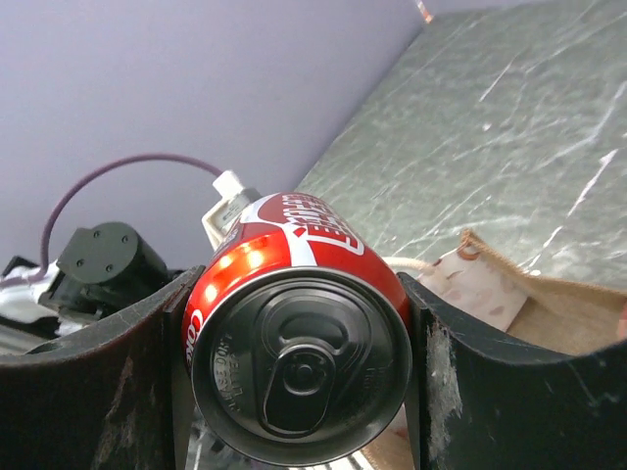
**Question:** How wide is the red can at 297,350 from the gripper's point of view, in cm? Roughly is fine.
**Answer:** That'd be about 6 cm.

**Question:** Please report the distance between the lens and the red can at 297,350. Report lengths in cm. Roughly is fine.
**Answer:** I'd say 9 cm.

